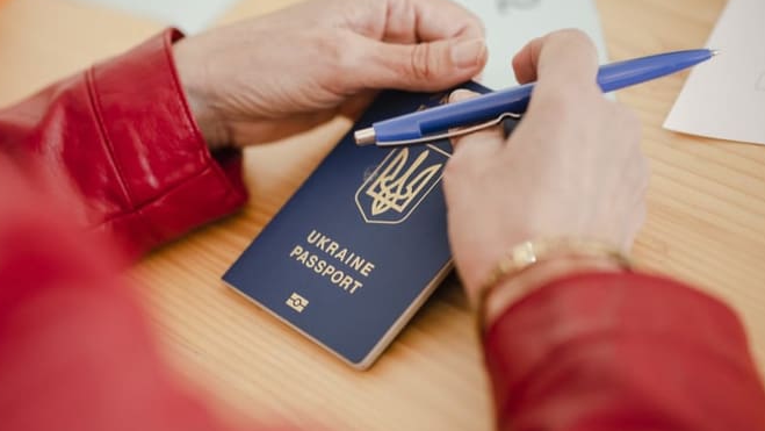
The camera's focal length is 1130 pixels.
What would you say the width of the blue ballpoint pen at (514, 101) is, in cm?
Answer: 1.0 centimetres.
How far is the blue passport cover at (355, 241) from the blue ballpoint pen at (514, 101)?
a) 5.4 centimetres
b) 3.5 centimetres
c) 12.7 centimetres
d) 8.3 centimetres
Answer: d
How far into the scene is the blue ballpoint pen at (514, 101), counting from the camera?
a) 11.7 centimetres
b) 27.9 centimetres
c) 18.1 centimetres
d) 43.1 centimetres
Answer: d
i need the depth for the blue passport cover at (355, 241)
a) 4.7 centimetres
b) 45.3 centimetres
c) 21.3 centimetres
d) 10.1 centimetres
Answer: b
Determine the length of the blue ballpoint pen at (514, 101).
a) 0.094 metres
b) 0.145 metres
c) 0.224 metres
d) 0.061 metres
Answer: b
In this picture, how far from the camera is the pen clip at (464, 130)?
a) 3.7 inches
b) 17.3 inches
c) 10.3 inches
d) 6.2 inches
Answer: b
